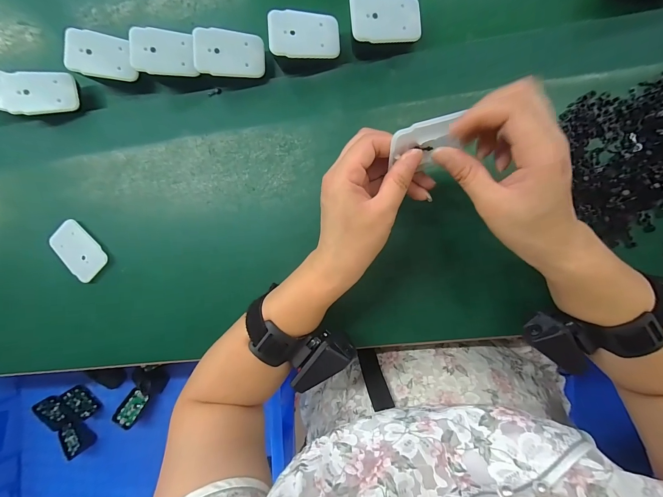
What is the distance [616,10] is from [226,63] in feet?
1.258

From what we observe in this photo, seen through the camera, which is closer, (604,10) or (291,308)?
(291,308)

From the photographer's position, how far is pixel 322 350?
25.2 cm

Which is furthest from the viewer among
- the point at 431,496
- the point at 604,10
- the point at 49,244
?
the point at 49,244

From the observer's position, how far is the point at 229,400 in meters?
0.261

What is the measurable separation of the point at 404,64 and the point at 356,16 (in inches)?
2.51

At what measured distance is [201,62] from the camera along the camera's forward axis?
0.291 meters

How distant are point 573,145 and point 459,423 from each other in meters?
0.274

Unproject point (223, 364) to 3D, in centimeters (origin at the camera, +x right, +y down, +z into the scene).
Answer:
(-9.7, 10.4, 26.4)

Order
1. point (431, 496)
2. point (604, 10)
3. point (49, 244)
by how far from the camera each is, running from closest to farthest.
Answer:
point (431, 496) → point (604, 10) → point (49, 244)

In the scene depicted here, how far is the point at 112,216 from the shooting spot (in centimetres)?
33.4

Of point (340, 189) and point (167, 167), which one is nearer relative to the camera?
point (340, 189)

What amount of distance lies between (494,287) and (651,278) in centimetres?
11.1

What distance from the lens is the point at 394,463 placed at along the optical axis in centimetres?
19.4

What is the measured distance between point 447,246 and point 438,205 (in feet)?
0.147

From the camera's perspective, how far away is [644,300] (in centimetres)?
22.2

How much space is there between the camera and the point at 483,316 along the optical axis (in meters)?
0.297

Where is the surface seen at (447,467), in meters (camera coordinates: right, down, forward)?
(0.082, 0.153, 0.207)

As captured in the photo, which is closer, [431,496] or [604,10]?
[431,496]

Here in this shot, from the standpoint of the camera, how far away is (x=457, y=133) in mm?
208

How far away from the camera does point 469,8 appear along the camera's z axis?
0.294 meters

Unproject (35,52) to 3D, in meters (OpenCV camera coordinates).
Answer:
(-0.340, -0.225, 0.339)

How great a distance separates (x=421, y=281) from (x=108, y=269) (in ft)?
1.159
